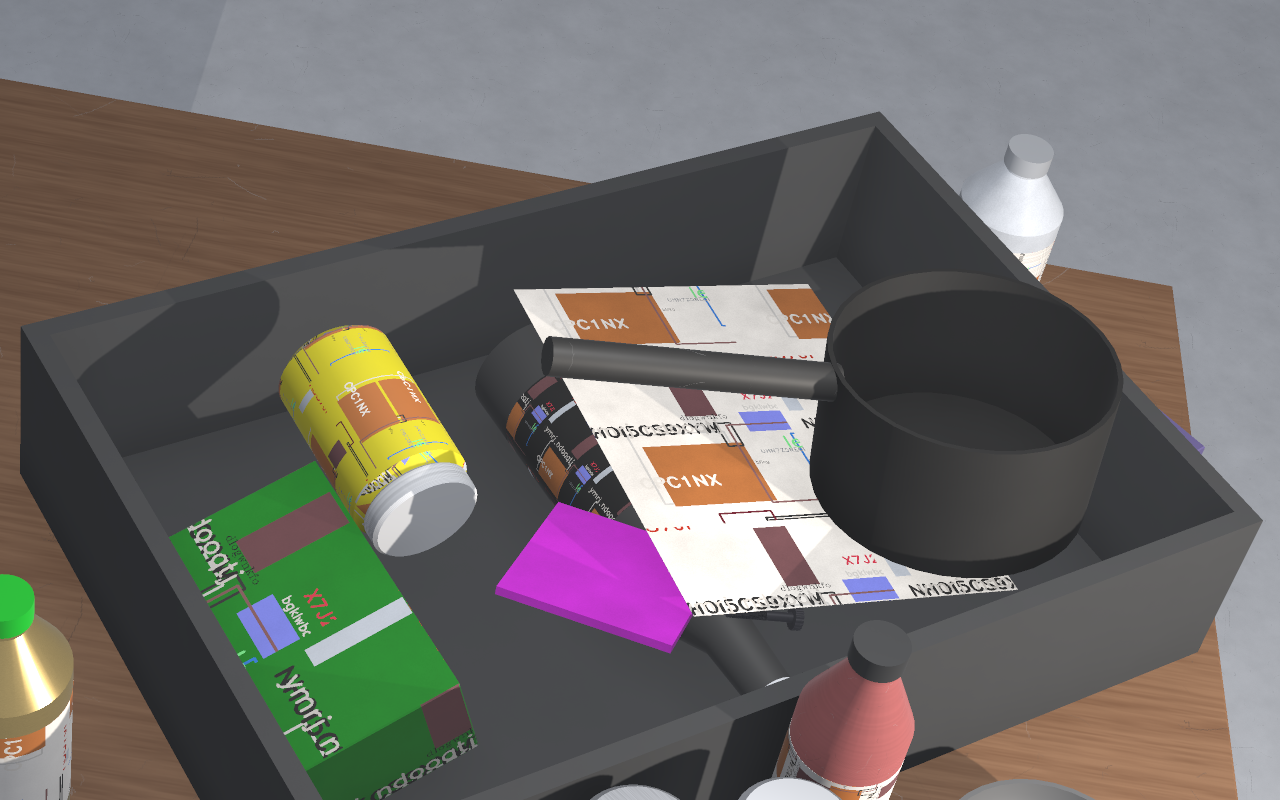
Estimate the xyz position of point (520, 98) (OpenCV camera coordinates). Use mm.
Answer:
(-147, -370, 3139)

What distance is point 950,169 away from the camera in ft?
10.449

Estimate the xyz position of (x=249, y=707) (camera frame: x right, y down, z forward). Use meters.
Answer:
(-0.194, 0.153, 1.267)

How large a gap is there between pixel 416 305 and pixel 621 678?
274 millimetres

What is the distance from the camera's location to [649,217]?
5.378 ft

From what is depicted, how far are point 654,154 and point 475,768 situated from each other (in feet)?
5.809

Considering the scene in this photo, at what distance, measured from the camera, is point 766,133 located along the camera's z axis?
317.3cm

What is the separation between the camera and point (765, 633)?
1.518m

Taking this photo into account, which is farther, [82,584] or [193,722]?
[82,584]

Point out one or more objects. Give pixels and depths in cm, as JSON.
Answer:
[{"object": "tile", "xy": [599, 578], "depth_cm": 140.6}, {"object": "pot", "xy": [937, 386], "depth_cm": 157.1}]

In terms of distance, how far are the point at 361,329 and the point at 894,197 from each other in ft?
1.412

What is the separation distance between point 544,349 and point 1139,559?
1.181 ft

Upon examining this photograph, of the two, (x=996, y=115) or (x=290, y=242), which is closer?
(x=290, y=242)

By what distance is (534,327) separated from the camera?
61.39 inches

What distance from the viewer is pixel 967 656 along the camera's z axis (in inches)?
55.39

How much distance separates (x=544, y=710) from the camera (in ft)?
4.750

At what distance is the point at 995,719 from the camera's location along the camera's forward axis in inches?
58.39

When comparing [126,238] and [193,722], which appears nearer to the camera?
[193,722]
